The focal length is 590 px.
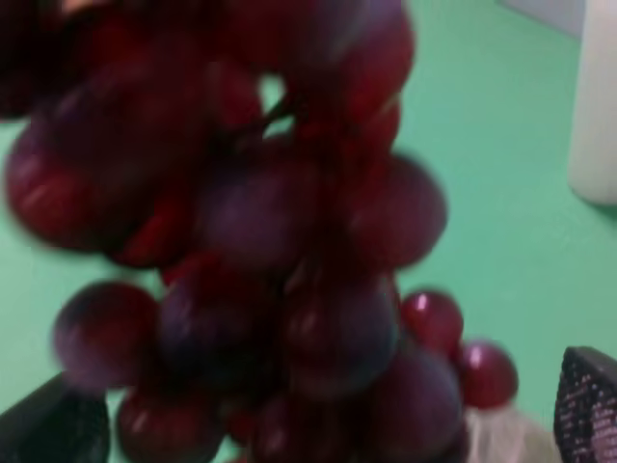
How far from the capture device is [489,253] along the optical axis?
1.302 ft

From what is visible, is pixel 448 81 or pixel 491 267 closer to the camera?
pixel 491 267

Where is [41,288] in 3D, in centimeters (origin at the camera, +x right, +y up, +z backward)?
(-20.3, -4.2, -44.8)

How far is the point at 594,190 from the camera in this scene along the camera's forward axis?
0.40m

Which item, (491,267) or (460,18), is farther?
(460,18)

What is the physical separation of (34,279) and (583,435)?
43.9 cm

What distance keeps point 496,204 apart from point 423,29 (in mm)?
247

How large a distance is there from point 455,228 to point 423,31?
26.2cm

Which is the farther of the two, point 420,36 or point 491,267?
point 420,36

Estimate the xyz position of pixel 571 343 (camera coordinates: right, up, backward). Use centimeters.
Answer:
(15.1, -6.4, -34.4)

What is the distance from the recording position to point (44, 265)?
0.46m

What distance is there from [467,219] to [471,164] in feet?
0.19

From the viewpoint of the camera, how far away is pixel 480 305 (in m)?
0.37

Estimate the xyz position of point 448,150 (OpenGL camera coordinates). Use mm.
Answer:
(109, 65, -466)

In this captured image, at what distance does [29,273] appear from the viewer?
1.512 feet

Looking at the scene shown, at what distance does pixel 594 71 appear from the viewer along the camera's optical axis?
33.0cm

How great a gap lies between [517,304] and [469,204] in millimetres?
89

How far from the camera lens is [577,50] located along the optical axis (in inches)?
20.59

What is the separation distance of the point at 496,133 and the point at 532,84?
2.76 inches

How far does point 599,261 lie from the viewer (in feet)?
1.24

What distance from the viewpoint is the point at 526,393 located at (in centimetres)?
32.8
